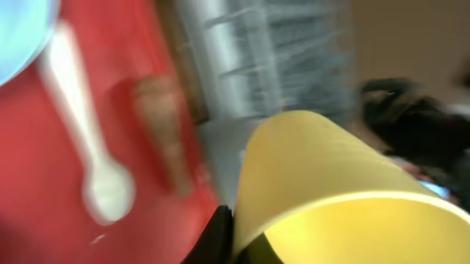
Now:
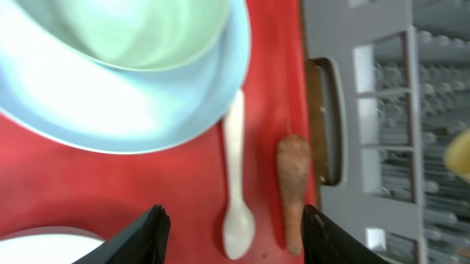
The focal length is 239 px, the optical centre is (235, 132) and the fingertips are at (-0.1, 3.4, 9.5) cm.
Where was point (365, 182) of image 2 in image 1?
[234, 109]
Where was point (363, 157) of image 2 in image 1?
[230, 85]
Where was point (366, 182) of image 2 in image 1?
[235, 109]
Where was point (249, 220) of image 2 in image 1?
[123, 174]
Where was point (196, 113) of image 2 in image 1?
out of view
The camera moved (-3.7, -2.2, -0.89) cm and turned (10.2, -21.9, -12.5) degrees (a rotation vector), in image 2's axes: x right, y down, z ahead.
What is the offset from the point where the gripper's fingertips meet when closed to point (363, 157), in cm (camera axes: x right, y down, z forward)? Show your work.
Same point in image 1: (230, 85)
Lens distortion: small
Without the rotation = (230, 85) rotated by (-10.2, 21.9, 12.5) degrees = (330, 137)
Parallax in x = 330 - 363 = -33 px
Pixels from centre = 330 - 235 = 95 px
Depth = (focal length * move right - pixels from centre * move ahead) / parallax = (239 * (-3.7) - 95 * (-0.89)) / (-33) = (-884.3 - (-84.55)) / (-33) = -799.75 / (-33) = 24.2 cm
Right of the camera = (x - centre x) * depth / focal length = (363 - 235) * 24.2 / 239 = 13.0 cm
Down from the camera = (y - centre y) * depth / focal length = (157 - 132) * 24.2 / 239 = 2.5 cm
Offset = (right, down, depth) - fingertips = (13.0, 2.5, 24.2) - (-0.1, 3.4, 9.5) = (13.1, -0.9, 14.7) cm
Would the fingertips close on that exact spot? no
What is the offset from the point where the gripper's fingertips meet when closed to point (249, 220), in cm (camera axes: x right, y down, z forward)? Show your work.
Same point in image 1: (123, 174)
Lens distortion: small
Without the rotation = (123, 174) rotated by (-10.2, 21.9, 12.5) degrees = (209, 199)
Parallax in x = 209 - 249 = -40 px
Pixels from centre = 209 - 235 = -26 px
Depth = (focal length * move right - pixels from centre * move ahead) / parallax = (239 * (-3.7) - (-26) * (-0.89)) / (-40) = (-884.3 - 23.14) / (-40) = -907.44 / (-40) = 22.7 cm
Right of the camera = (x - centre x) * depth / focal length = (249 - 235) * 22.7 / 239 = 1.3 cm
Down from the camera = (y - centre y) * depth / focal length = (220 - 132) * 22.7 / 239 = 8.4 cm
Offset = (right, down, depth) - fingertips = (1.3, 8.4, 22.7) - (-0.1, 3.4, 9.5) = (1.4, 5.0, 13.2) cm
Would the fingertips close on that exact spot? no
